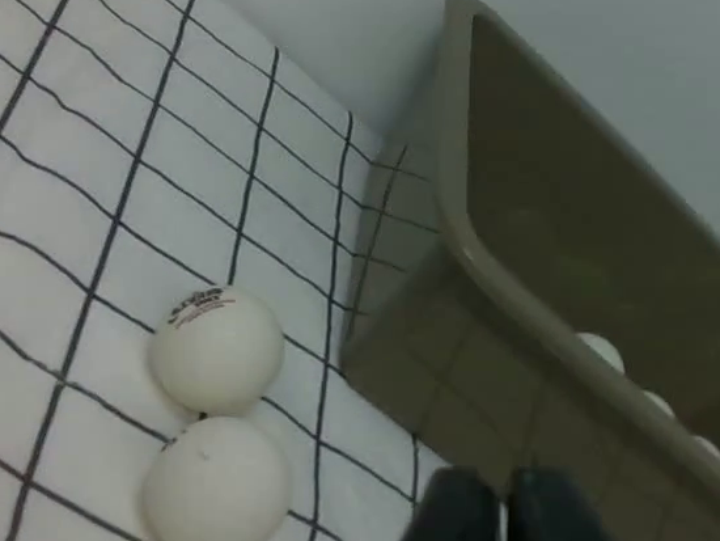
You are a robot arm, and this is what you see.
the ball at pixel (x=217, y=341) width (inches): 1.5
